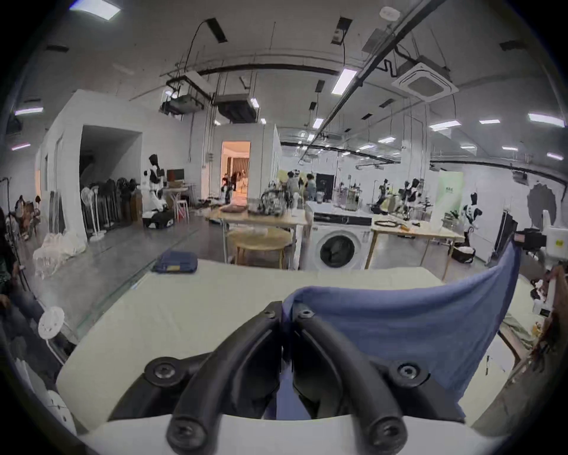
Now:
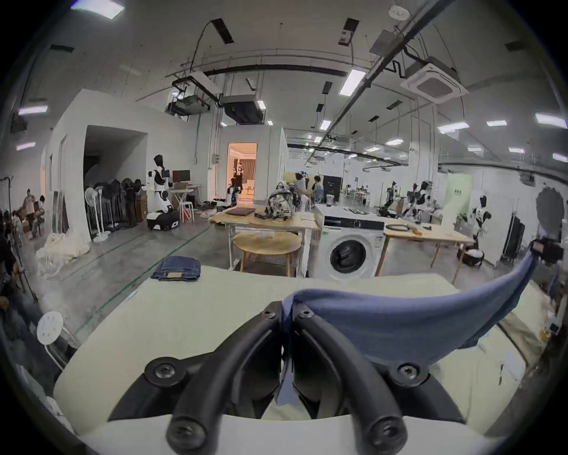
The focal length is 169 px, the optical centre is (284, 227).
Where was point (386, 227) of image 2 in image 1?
[374, 223]
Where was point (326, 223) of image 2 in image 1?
[315, 219]
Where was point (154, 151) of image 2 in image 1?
[149, 150]
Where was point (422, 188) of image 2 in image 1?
[413, 186]
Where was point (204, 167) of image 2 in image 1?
[198, 165]
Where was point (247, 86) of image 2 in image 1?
[241, 84]
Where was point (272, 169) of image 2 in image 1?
[265, 167]
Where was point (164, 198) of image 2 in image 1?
[159, 197]
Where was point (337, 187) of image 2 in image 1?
[330, 185]
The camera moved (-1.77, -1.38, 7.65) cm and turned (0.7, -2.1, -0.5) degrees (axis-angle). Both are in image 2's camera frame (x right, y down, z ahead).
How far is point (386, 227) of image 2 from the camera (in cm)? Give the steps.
Match in image 1: (374, 223)
Lens distortion: too large to triangulate
Depth ≈ 153.7 cm
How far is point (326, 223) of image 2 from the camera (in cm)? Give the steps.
Match in image 1: (315, 219)
Lens distortion: small
Corrected for the turn = (315, 219) rotated by (-0.7, 2.1, 0.5) degrees = (321, 221)
Shift in x = 321 - 326 = -5 px, too small to triangulate
Depth ≈ 135.6 cm
